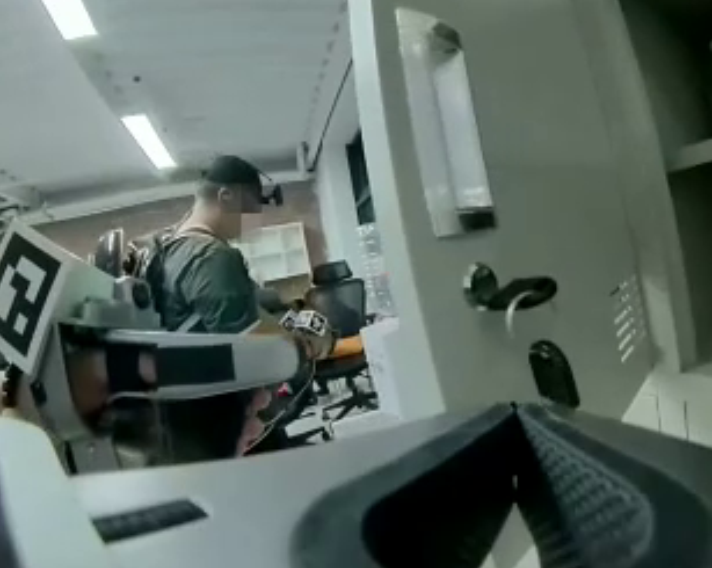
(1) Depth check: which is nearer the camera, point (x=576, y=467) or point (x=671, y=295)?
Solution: Point (x=576, y=467) is closest.
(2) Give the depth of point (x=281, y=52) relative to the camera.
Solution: 259.3cm.
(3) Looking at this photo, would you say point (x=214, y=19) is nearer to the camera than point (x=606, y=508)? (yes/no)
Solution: No
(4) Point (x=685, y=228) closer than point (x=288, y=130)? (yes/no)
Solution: Yes
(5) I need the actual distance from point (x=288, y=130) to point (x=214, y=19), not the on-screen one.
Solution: Just about 195.0cm.
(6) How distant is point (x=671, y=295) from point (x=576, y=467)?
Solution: I get 25.9cm.
